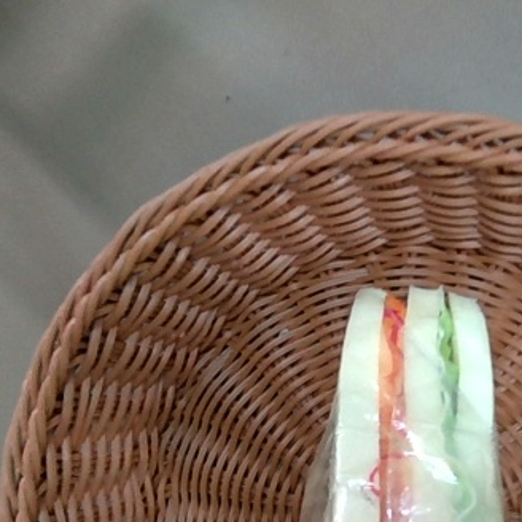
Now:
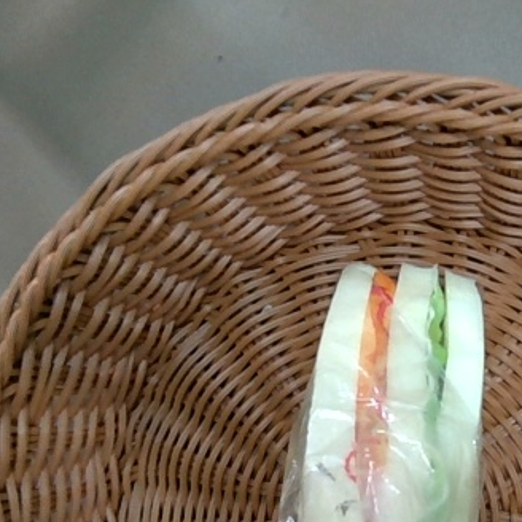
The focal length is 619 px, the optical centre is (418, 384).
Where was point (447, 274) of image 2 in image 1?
[451, 294]
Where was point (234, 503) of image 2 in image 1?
[262, 515]
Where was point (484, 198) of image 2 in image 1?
[481, 220]
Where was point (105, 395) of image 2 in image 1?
[138, 420]
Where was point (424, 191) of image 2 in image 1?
[425, 217]
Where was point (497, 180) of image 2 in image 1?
[492, 205]
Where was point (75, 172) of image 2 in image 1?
[98, 212]
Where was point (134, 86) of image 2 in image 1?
[149, 129]
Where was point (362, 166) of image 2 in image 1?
[366, 197]
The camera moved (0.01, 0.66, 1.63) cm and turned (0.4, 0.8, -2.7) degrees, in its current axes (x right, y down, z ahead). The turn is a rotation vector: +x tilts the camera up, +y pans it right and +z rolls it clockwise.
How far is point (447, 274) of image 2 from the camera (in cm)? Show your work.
Match in image 1: (451, 294)
Lens distortion: small
Corrected for the turn = (451, 294) rotated by (-0.4, -0.8, 2.7) degrees = (446, 300)
Disparity in y = 300 - 274 = 26 px
Pixels from centre = 300 - 384 = -84 px
Depth = (focal length * move down - pixels from centre * move ahead) / disparity = (619 * 0.66 - (-84) * 1.63) / 26 = (408.54 - (-136.92)) / 26 = 545.46 / 26 = 21.0 cm
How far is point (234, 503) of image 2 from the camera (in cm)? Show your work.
Match in image 1: (262, 515)
Lens distortion: small
Corrected for the turn = (262, 515) rotated by (-0.4, -0.8, 2.7) degrees = (246, 512)
Disparity in x = 246 - 234 = 12 px
Pixels from centre = 246 - 418 = -172 px
Depth = (focal length * move right - pixels from centre * move ahead) / disparity = (619 * 0.01 - (-172) * 1.63) / 12 = (6.19 - (-280.36)) / 12 = 286.55 / 12 = 23.9 cm
